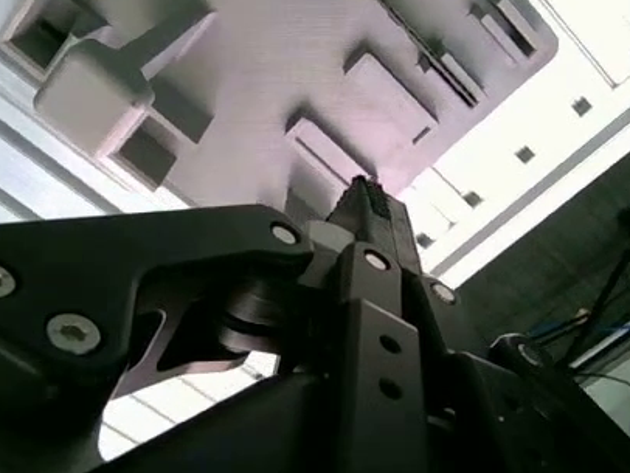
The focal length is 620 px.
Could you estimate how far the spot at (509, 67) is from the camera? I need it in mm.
325mm
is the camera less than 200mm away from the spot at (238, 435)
yes
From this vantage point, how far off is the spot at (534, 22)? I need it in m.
0.310m
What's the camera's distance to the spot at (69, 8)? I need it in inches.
12.3in
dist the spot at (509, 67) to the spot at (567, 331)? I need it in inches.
44.1in
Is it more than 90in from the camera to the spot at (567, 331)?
no
